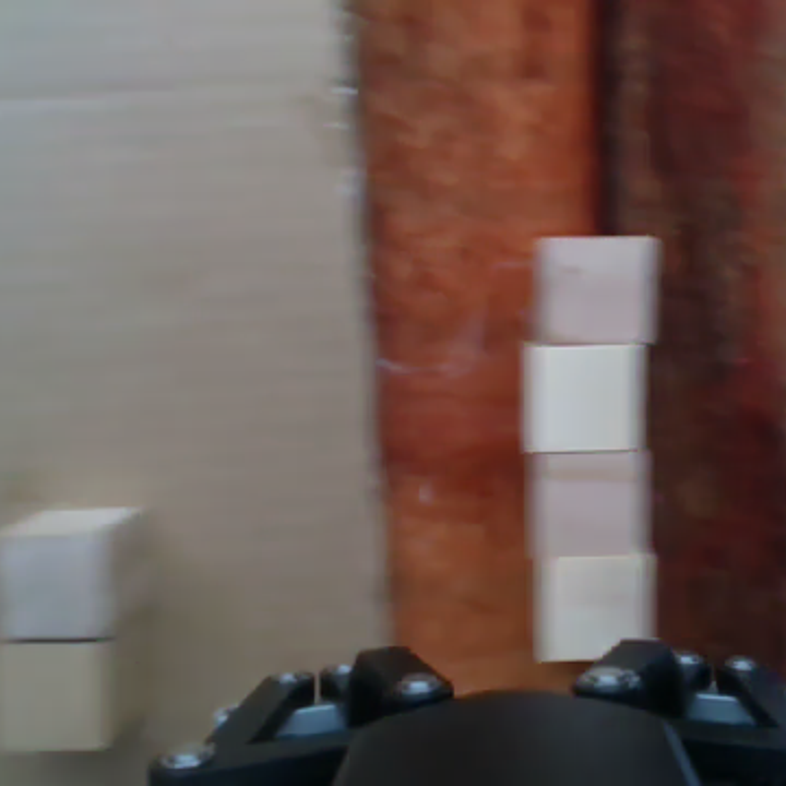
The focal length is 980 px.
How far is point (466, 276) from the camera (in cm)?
29.9
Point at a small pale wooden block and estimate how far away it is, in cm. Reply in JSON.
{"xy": [594, 608], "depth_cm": 27.8}
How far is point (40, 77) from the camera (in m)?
0.282
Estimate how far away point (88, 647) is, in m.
0.268
